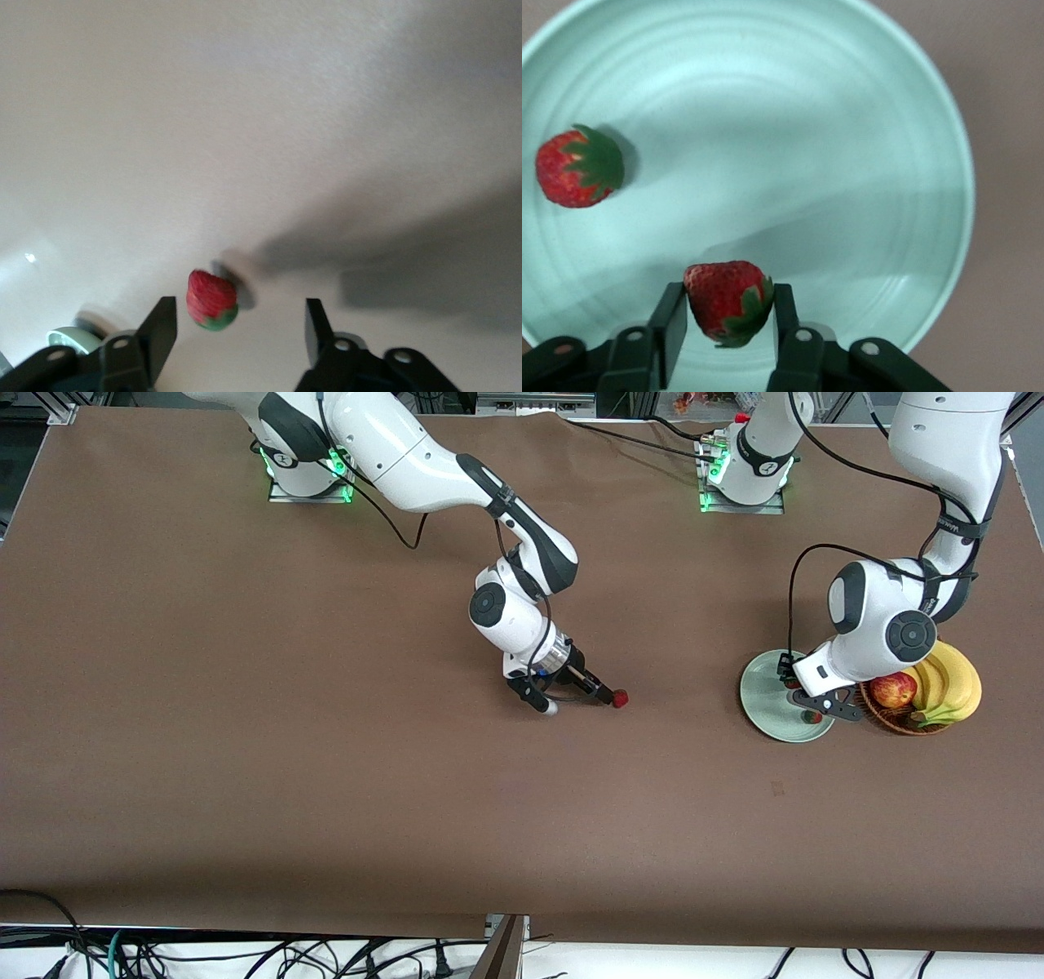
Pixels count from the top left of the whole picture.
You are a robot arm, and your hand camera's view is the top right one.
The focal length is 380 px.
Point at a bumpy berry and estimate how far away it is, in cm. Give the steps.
Pixel: (726, 300)
Endpoints: (726, 261), (734, 347)
Apparent span = √((734 − 726)² + (347 − 261)²) = 86 px
Real span ≈ 3.3 cm
Depth = focal length × real span / apparent span = 380 × 3.3 / 86 = 14.6 cm
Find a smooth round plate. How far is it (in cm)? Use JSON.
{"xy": [847, 118], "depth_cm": 16.2}
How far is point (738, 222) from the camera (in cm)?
17.4
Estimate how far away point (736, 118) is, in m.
0.162
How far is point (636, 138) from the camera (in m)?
0.162
